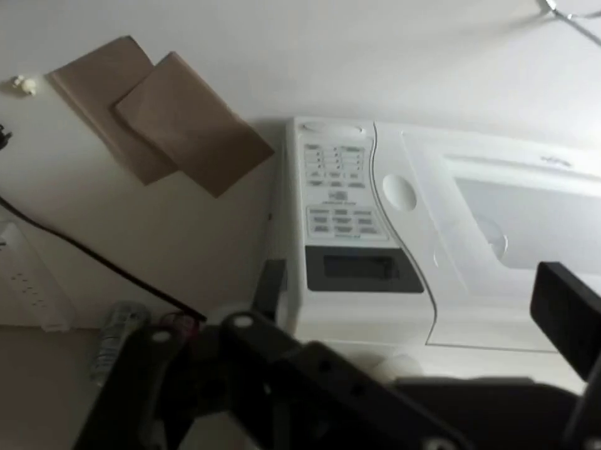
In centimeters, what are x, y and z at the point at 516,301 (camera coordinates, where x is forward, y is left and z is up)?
(32.8, -15.7, -5.6)

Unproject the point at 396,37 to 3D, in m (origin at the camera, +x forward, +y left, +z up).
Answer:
(0.484, -0.102, 0.199)

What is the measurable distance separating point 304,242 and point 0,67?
386 mm

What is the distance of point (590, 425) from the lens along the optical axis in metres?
0.071

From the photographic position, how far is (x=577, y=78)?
1.702 feet

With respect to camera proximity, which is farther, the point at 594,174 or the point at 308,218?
the point at 594,174

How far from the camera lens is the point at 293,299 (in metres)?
0.319

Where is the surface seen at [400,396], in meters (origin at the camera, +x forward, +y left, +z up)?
(0.080, -0.018, -0.030)

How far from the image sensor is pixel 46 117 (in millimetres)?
531

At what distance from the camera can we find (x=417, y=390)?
9.3 centimetres

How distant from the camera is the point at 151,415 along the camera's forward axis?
3.34 inches

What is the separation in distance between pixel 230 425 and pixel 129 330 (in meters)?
0.206

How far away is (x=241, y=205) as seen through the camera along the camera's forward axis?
0.622 m

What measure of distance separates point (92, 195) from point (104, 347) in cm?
22.6

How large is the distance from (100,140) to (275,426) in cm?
52.7

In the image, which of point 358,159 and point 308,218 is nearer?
point 308,218

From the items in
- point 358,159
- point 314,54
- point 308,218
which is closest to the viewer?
point 308,218

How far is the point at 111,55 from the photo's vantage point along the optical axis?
49.0 cm

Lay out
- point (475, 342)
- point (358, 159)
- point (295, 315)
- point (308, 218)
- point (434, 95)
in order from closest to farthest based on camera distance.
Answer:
1. point (295, 315)
2. point (475, 342)
3. point (308, 218)
4. point (358, 159)
5. point (434, 95)

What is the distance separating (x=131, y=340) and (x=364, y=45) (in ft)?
1.484

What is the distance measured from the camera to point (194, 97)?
1.706 ft

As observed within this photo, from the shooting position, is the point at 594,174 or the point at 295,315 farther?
the point at 594,174

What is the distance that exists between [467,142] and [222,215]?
1.078 ft
